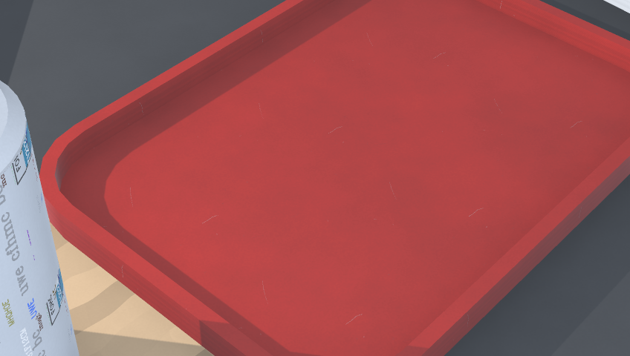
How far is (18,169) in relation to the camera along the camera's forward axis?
28.1cm

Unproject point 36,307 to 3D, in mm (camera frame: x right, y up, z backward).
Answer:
(-82, -38, -310)

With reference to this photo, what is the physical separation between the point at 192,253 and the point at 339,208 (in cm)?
6.3

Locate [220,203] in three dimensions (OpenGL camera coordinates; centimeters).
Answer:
(-3.9, -1.0, -43.0)

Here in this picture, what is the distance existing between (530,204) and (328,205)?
0.083 m

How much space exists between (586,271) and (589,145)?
0.071 metres

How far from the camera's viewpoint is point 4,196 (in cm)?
27.8

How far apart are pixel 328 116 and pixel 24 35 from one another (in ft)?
0.538

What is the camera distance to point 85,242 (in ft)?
1.331

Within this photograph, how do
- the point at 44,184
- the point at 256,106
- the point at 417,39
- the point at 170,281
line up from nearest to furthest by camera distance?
1. the point at 170,281
2. the point at 44,184
3. the point at 256,106
4. the point at 417,39

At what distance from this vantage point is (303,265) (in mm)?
406

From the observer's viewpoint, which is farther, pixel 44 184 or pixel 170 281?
pixel 44 184

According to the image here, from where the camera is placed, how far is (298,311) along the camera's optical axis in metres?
0.389

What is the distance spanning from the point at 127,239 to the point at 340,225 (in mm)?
84

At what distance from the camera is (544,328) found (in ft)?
1.281

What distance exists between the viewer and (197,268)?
1.325ft

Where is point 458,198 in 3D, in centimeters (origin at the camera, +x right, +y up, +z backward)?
(5.9, -0.8, -43.4)

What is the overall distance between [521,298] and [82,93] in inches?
8.80

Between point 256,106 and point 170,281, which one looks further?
point 256,106

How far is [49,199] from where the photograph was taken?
414 mm

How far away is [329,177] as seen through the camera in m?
0.442

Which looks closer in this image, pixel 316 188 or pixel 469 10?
pixel 316 188

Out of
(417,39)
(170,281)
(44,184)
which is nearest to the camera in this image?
(170,281)
